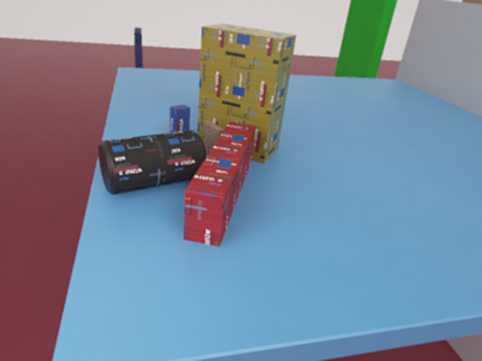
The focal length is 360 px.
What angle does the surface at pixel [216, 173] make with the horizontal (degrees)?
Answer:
0
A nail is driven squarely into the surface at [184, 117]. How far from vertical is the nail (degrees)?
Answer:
90
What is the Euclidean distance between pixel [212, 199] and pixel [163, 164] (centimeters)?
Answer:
11.3
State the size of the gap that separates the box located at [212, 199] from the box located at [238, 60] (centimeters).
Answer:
0.9
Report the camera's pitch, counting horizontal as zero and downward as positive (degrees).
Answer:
29
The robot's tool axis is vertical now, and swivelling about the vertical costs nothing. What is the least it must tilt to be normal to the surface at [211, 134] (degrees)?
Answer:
90
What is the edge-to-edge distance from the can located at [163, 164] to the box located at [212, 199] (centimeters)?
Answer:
0.9
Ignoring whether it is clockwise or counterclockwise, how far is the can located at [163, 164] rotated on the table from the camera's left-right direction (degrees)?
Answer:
31
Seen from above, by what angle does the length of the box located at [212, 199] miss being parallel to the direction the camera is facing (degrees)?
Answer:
7
